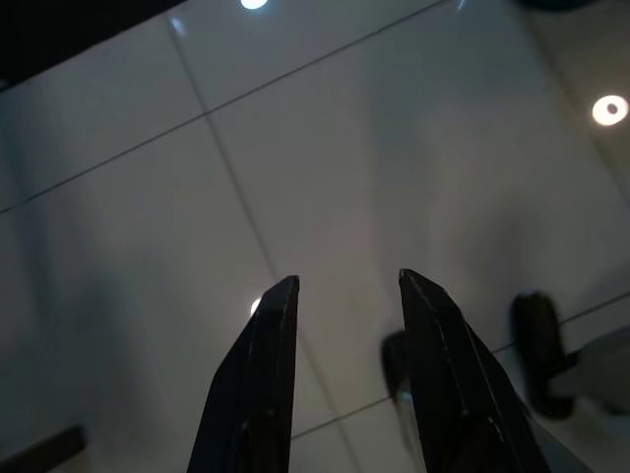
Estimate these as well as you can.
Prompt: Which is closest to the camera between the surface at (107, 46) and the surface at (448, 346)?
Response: the surface at (448, 346)

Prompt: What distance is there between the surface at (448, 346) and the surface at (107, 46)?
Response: 84.5 cm

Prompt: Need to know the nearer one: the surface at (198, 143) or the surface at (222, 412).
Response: the surface at (222, 412)

